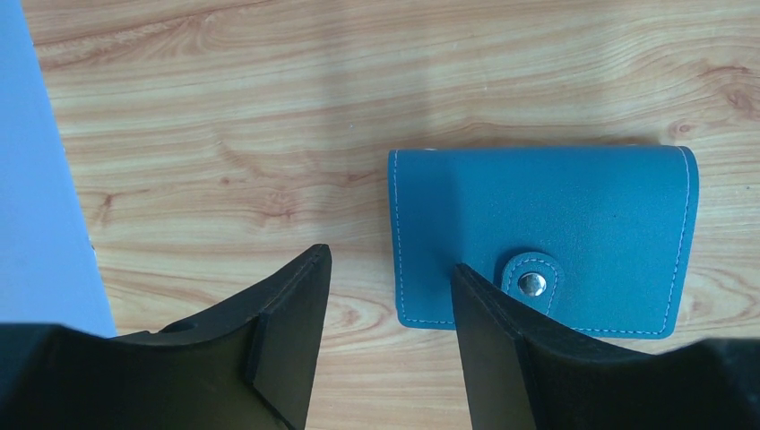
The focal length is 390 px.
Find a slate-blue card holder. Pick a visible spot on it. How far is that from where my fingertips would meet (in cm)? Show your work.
Where the fingertips would meet: at (385, 267), depth ≈ 14.9 cm
Slate-blue card holder: at (574, 214), depth ≈ 13.2 cm
Ahead = object depth - fingertip depth = 13.2 - 14.9 = -1.7 cm
Right of the fingertips ≈ 6.5 cm
Down from the fingertips ≈ -2.0 cm
Distance = √(ahead² + right² + down²) = √((-1.7)² + 6.5² + (-2.0)²) = 7.0 cm
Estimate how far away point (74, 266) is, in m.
0.208
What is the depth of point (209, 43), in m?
0.161
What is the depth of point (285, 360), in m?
0.101
